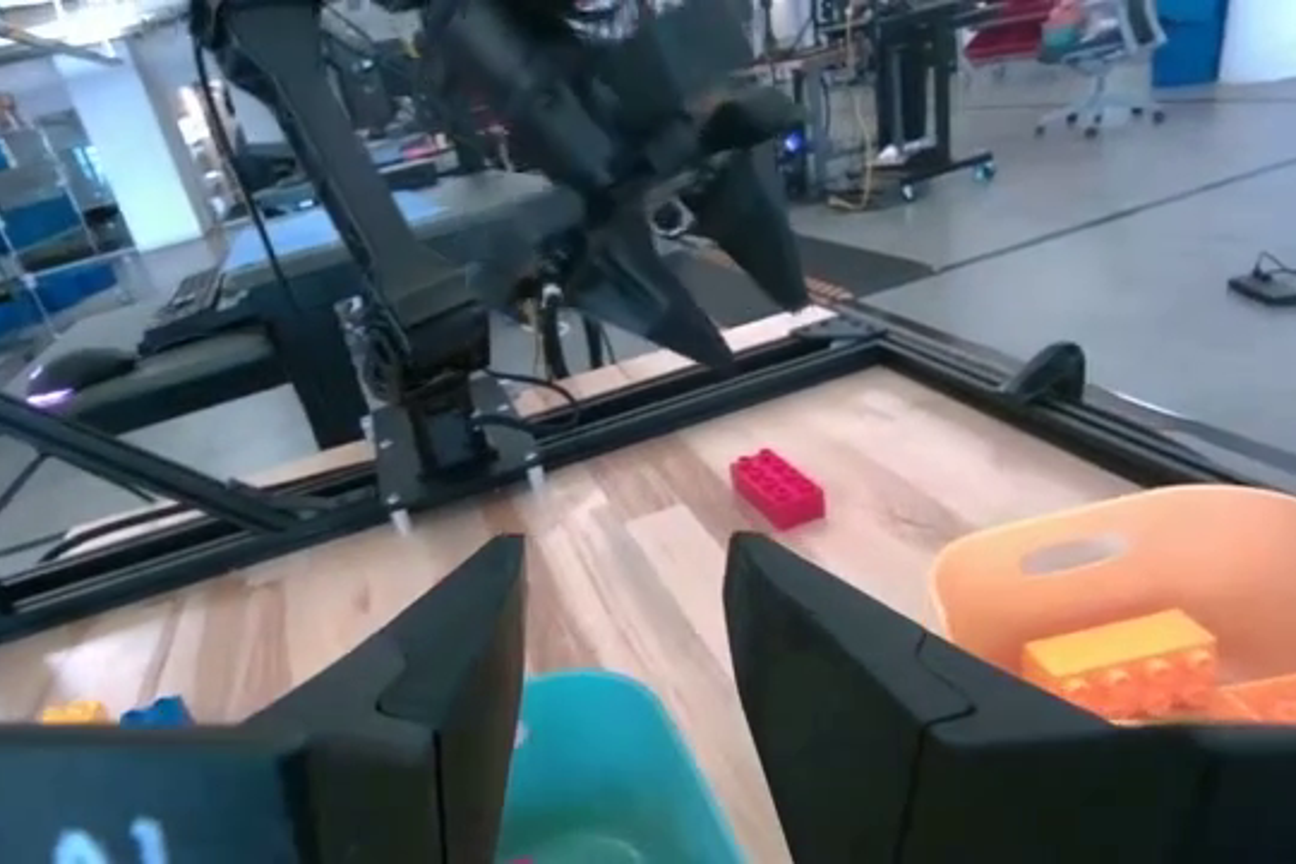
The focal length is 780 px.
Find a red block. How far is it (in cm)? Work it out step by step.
Pixel: (778, 488)
Edge pixels: (741, 456), (813, 523)
Size in pixels = √((813 - 741)² + (523 - 456)²) = 98 px
True size ≈ 6.6 cm
Distance = focal length × true size / size in pixels = 780 × 6.6 / 98 = 52.5 cm
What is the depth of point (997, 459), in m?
0.494
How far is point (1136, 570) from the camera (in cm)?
31.4
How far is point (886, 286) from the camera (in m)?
3.151
